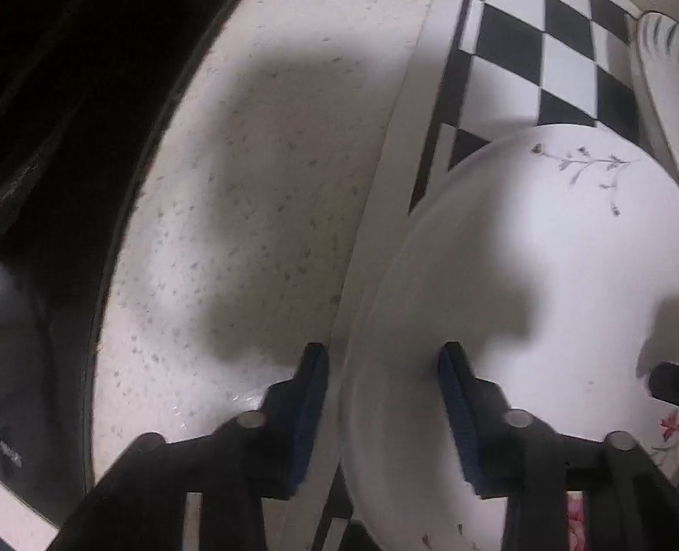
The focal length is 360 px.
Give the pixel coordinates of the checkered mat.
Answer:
[542,31]

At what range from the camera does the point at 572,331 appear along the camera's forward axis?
0.433 ft

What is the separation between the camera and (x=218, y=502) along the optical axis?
0.053 metres

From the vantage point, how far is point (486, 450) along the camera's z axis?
6.6 centimetres

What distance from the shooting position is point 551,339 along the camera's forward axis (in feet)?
0.435

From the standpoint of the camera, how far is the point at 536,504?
0.153 ft

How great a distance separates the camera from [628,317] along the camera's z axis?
12.8 centimetres

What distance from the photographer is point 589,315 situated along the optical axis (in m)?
0.131

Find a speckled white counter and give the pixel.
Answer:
(285, 142)
